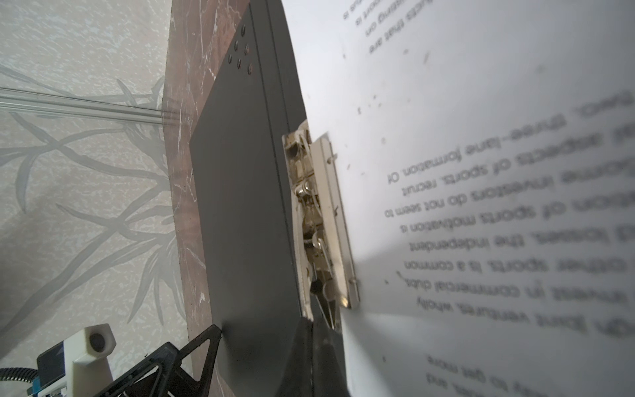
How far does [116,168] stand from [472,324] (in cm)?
78.1

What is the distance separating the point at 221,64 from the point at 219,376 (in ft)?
1.21

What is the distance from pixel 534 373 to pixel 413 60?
8.4 cm

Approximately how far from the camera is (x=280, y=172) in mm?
144

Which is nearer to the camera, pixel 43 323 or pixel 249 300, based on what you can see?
pixel 249 300

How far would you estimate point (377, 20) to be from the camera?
3.13 inches

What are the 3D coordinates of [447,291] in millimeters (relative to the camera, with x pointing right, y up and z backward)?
(42, -25, -67)

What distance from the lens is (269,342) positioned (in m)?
0.17

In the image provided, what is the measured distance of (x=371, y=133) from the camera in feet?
0.28

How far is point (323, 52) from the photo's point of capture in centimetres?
10.2

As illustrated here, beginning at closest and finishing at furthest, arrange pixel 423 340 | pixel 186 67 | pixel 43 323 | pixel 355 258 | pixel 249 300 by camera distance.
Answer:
pixel 423 340 < pixel 355 258 < pixel 249 300 < pixel 186 67 < pixel 43 323

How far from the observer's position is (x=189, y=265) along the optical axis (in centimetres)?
43.2

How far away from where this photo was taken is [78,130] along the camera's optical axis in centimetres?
57.2

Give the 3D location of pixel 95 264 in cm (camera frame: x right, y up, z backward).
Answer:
(-50.1, -14.1, -52.5)

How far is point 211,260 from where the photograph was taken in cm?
29.4

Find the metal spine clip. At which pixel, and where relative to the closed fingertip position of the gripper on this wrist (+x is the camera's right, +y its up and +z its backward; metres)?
[319,220], offset (0.006, 0.042, -0.011)

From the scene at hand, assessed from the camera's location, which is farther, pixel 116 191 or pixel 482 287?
pixel 116 191

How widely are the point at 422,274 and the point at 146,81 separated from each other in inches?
29.04
